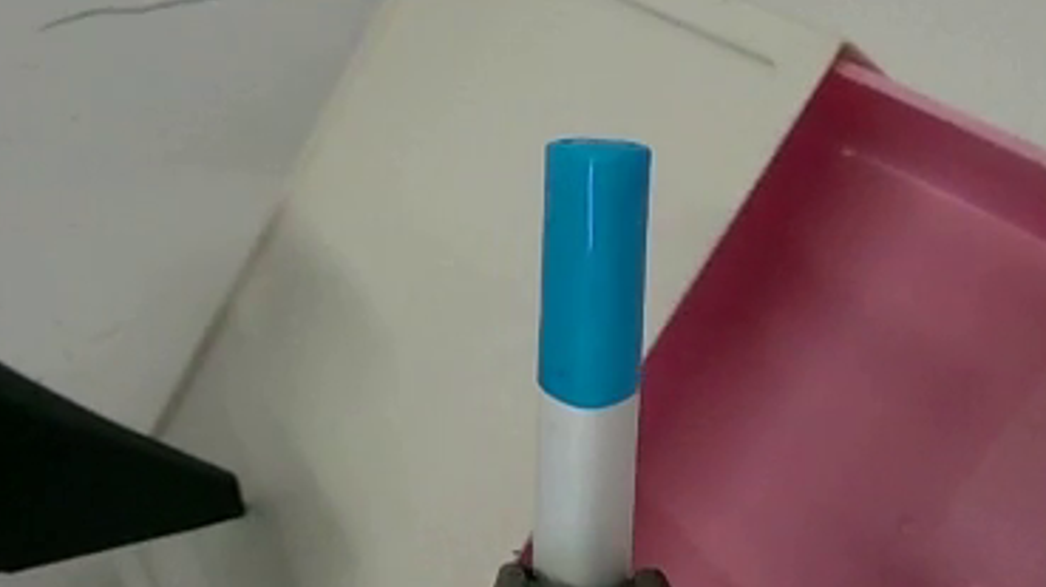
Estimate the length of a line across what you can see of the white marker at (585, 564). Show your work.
True span ≈ 1.2 cm
Edge pixels: (533, 562), (629, 566)
Span in the image = √((629 - 533)² + (566 - 562)²) = 96 px
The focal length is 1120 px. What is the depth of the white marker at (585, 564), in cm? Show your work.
Depth = focal length · true span / span in the image = 1120 · 1.2 / 96 = 14.0 cm
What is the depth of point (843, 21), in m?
0.427
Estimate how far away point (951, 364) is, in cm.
26.0
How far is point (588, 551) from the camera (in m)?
0.140
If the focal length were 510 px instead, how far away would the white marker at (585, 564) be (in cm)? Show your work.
Depth = focal length · true span / span in the image = 510 · 1.2 / 96 = 6.4 cm
